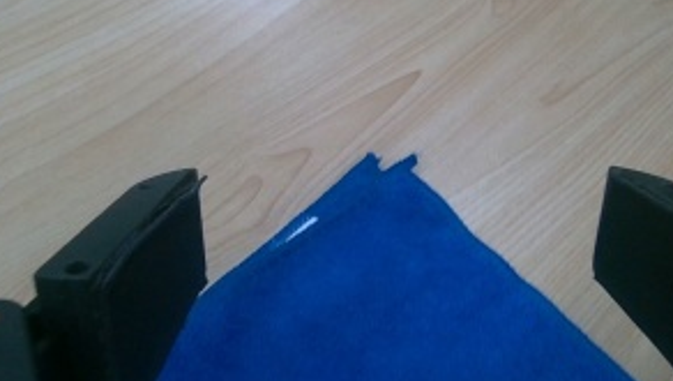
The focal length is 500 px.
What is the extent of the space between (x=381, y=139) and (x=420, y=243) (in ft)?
0.177

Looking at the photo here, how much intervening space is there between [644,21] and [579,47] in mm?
51

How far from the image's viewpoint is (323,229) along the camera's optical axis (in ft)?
0.653

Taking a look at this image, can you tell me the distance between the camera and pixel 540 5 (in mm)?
276

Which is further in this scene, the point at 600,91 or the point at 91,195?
the point at 600,91

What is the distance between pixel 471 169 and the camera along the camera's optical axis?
22.1 centimetres

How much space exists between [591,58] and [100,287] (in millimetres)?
269

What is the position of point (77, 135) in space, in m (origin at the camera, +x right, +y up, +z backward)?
(-0.111, 0.024, -0.215)

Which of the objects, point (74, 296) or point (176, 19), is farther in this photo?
point (176, 19)

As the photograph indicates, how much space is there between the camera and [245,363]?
6.80 inches

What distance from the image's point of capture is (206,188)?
8.16 inches

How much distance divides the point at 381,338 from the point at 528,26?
0.189 m

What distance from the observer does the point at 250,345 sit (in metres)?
0.176

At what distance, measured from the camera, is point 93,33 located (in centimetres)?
24.3

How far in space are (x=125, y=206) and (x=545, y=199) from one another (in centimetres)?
18.3

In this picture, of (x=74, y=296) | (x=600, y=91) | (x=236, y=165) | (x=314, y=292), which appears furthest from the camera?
(x=600, y=91)

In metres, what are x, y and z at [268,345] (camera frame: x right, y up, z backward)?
(-0.024, -0.053, -0.177)

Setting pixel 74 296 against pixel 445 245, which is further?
pixel 445 245

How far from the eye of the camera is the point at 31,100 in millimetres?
221

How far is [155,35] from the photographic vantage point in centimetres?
24.5

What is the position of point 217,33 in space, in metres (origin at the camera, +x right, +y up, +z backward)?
(-0.059, 0.079, -0.248)

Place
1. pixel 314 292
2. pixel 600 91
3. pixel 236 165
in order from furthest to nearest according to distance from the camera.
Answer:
pixel 600 91 → pixel 236 165 → pixel 314 292

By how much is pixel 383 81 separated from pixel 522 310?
0.396ft
